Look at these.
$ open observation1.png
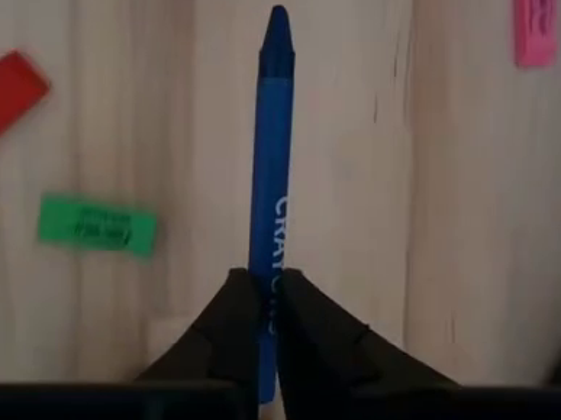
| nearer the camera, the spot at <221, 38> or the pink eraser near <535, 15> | the spot at <221, 38> |
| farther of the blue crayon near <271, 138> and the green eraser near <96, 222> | the green eraser |
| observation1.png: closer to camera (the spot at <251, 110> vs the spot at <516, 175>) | the spot at <251, 110> |
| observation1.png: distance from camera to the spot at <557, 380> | 28.9 centimetres |
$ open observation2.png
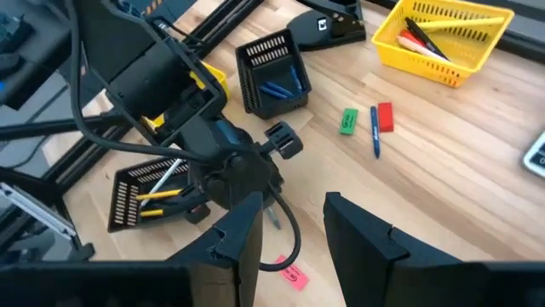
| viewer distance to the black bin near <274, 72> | 53.5 centimetres |
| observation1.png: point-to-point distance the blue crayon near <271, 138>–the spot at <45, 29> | 14.5 centimetres |
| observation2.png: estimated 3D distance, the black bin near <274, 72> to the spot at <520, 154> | 39.8 centimetres |
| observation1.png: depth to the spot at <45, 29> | 18.4 centimetres |
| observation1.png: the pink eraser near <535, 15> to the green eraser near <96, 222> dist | 25.1 centimetres |
